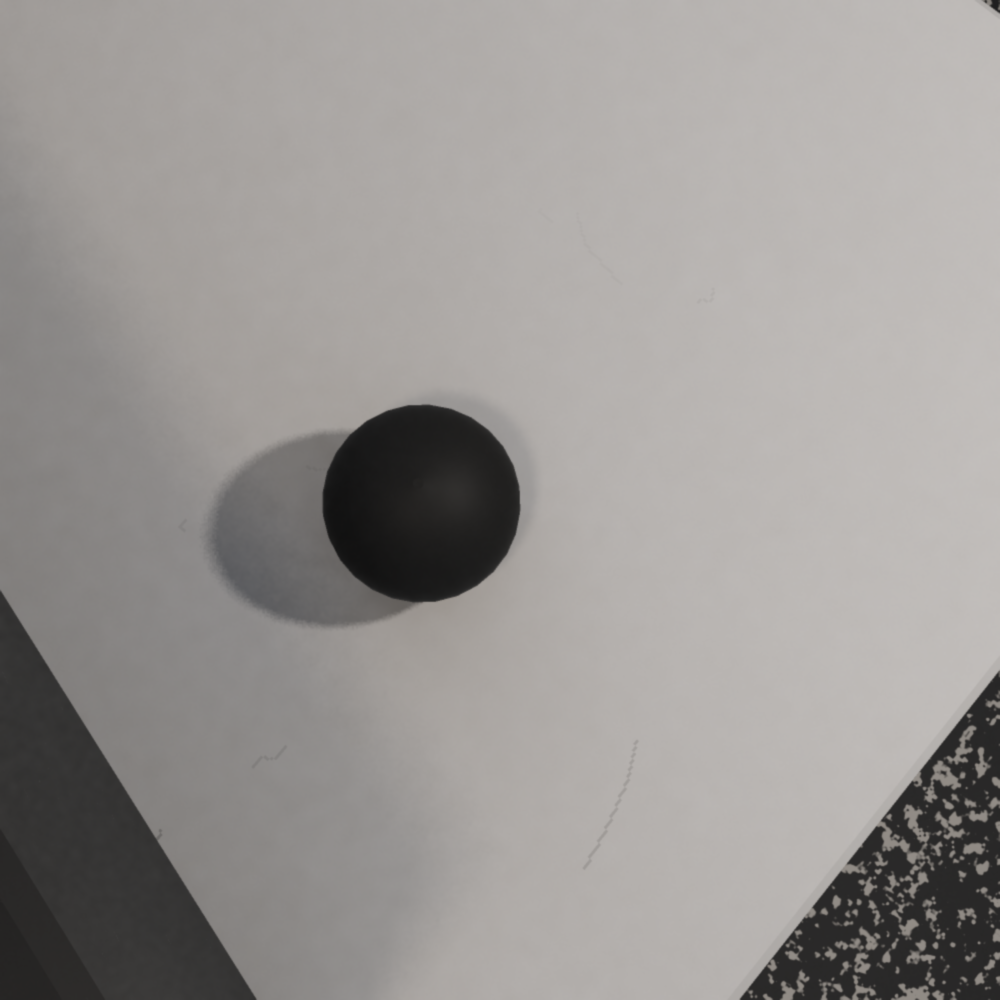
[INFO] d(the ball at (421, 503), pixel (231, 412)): 6 centimeters.
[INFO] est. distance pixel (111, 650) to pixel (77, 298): 8 centimeters.
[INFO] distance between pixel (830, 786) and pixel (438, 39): 18 centimeters.
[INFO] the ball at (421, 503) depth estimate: 44 centimeters.
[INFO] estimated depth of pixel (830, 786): 47 centimeters.
